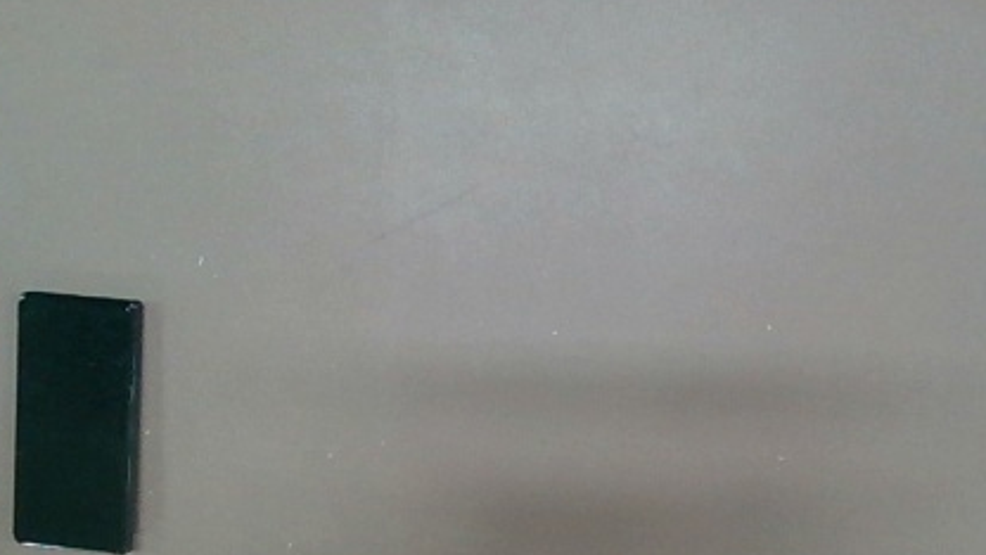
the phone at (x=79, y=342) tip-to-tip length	6 inches
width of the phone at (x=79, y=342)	3 inches
